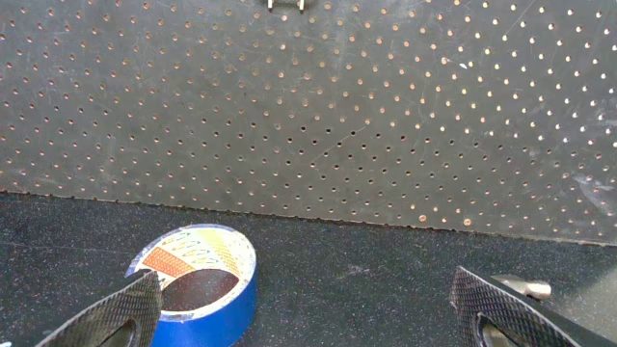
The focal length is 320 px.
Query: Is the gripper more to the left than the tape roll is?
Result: no
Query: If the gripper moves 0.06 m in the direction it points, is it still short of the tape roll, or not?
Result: yes
